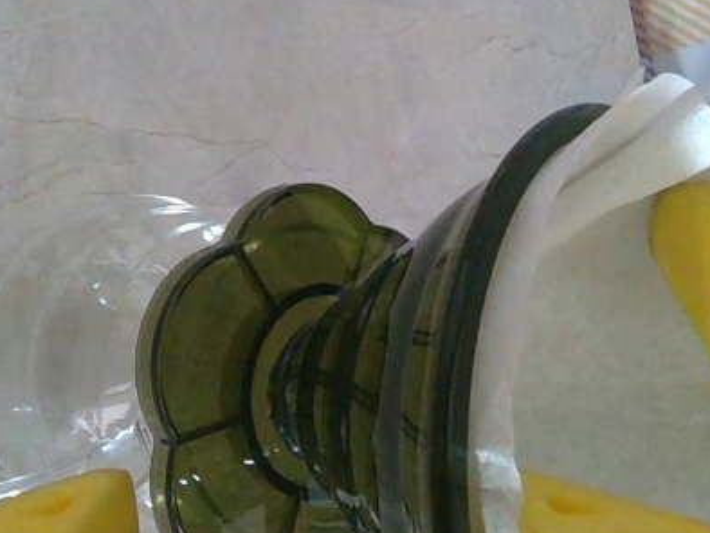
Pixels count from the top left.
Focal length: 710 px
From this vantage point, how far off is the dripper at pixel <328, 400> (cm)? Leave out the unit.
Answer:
12.8
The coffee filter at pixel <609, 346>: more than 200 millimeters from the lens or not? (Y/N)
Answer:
N
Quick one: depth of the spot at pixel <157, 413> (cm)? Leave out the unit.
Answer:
13.7
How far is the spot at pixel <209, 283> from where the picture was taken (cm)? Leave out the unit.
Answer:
14.6
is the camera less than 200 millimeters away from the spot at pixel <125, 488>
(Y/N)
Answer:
Y
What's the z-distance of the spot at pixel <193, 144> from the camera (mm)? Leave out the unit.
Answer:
263
